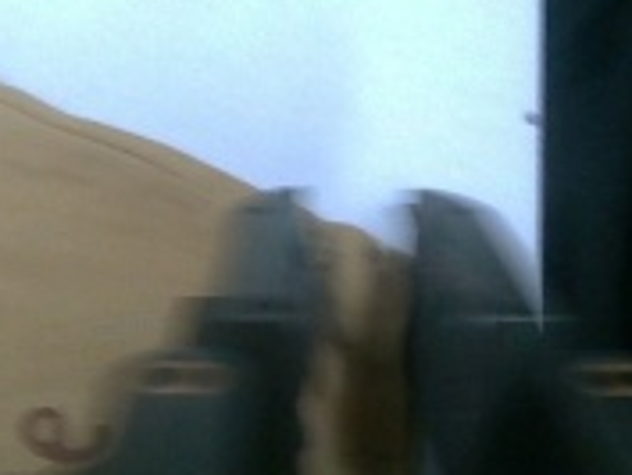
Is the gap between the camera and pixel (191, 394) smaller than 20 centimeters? yes
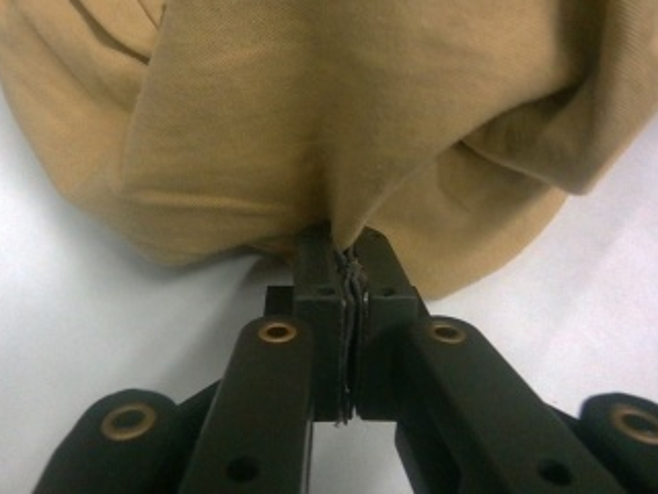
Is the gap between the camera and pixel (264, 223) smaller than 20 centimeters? yes
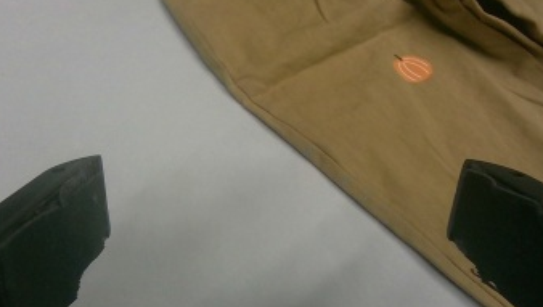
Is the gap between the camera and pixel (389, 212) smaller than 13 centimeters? no
